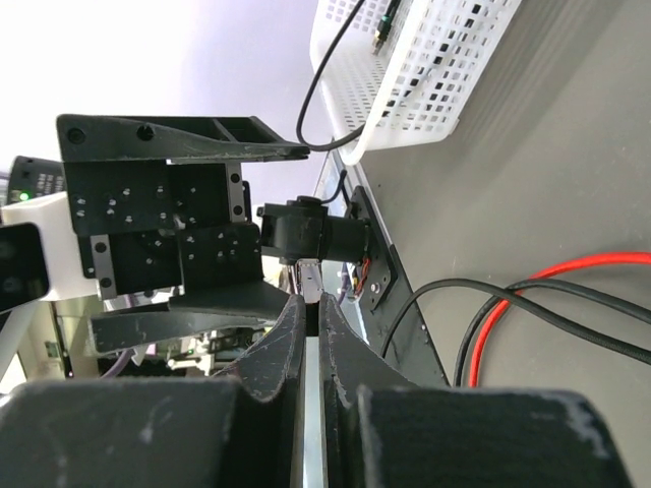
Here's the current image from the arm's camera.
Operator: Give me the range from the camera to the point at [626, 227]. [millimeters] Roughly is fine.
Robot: 227 mm
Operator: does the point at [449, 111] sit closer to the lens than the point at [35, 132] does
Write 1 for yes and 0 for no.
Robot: 1
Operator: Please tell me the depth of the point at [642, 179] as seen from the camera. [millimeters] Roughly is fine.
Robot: 221 mm
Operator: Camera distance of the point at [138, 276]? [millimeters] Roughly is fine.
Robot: 226 mm
